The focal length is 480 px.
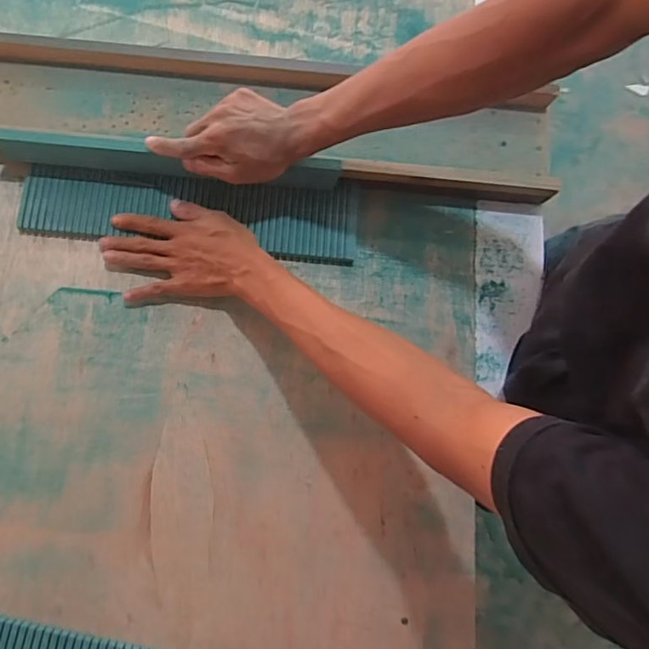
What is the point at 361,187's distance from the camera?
59.5 cm

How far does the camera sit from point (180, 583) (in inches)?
18.98

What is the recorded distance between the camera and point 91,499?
0.48 metres

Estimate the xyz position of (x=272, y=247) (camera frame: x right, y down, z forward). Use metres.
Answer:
(-0.066, -0.090, 0.562)

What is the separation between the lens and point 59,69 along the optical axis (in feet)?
1.81

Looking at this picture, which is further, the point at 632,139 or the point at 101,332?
the point at 632,139

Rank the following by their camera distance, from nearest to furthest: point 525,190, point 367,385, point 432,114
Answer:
point 367,385 → point 432,114 → point 525,190

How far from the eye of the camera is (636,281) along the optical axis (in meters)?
0.37

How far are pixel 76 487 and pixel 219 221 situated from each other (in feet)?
1.08

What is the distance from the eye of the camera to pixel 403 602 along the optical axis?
52.8 cm

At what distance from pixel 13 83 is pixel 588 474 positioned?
2.269ft

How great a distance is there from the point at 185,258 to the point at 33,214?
0.631ft

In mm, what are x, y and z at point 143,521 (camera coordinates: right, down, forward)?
(-196, 210, 486)

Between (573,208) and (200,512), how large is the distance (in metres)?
1.57

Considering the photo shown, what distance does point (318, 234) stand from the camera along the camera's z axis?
0.58m

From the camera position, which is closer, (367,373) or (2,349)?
(367,373)

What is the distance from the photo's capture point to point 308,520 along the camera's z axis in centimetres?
52.2

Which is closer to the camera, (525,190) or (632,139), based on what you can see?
(525,190)

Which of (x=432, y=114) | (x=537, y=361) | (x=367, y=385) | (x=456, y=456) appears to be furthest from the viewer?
(x=537, y=361)

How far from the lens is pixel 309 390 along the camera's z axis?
0.55 m

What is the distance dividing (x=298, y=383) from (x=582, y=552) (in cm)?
32.7

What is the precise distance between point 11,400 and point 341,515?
38.5 cm

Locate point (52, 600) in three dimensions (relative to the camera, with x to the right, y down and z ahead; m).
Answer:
(-0.280, 0.283, 0.450)
